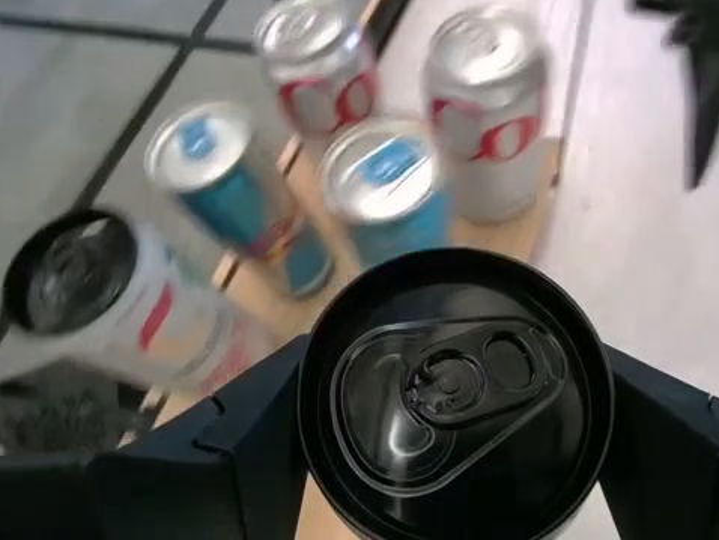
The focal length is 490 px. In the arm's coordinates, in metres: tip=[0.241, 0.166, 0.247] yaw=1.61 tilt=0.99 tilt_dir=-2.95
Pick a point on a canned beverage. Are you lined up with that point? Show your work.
Canned beverage: pixel (450, 393)
Going straight down, the gripper lands at: (445, 359)
Error right in the image ≈ 0.002 m
Error up in the image ≈ -0.015 m
Image right, in the arm's axes = (cos(yaw), sin(yaw)) = (cos(1.61), sin(1.61)) = (-0.039, 0.999)
Image up, in the arm's axes = (-sin(yaw), cos(yaw)) = (-0.999, -0.039)
Move = error right × image right + error up × image up = 0.002 × (-0.039, 0.999) + (-0.015) × (-0.999, -0.039) = (0.015, 0.003) m
Target = tip + move = (0.241, 0.166) + (0.015, 0.003) = (0.256, 0.169) m
Distance to move = √(0.015² + 0.003²) = 0.015 m
Lined up (within 0.02 m)? 0.015 < 0.02, so yes
